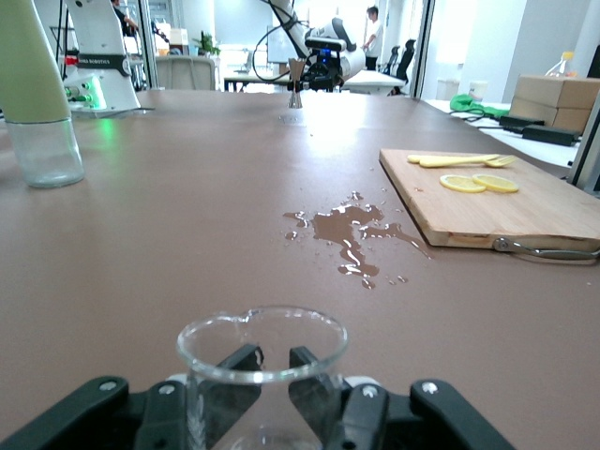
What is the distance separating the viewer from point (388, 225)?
39.9 centimetres

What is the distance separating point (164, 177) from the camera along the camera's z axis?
523 millimetres

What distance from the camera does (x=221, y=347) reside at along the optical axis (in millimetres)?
139

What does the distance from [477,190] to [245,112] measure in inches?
30.93

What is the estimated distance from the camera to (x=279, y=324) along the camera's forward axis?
0.486ft

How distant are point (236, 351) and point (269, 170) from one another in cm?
44.8

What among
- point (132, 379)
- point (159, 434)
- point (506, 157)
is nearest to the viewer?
point (159, 434)

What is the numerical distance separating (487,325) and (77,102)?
1.08m

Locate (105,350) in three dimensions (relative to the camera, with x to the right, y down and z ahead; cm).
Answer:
(-12.1, 7.6, 22.2)

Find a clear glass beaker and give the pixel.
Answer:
[261,376]

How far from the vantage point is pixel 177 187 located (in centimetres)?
48.8

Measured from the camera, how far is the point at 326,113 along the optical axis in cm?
110.1

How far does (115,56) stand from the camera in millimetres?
942

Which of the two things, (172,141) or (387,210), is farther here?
(172,141)

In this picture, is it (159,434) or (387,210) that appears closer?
(159,434)

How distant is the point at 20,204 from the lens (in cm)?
41.9

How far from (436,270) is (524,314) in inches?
2.93

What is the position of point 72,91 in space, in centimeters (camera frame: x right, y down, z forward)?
(-60.2, -35.6, 94.3)
